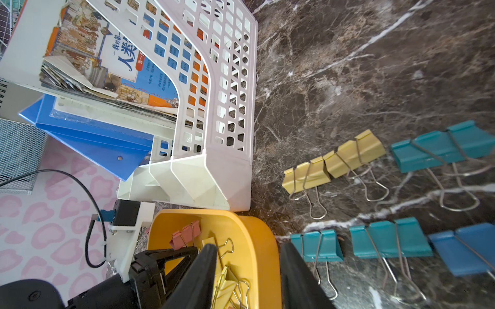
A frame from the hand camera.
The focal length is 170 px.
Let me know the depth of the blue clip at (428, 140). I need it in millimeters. around 142 mm
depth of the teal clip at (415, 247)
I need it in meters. around 0.130 m
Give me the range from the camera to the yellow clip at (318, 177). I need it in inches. around 7.4 in
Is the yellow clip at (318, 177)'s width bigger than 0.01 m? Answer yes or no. yes
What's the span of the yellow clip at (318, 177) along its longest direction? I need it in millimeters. around 51 mm
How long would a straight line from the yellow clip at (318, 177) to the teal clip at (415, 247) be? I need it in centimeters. around 8.6 cm
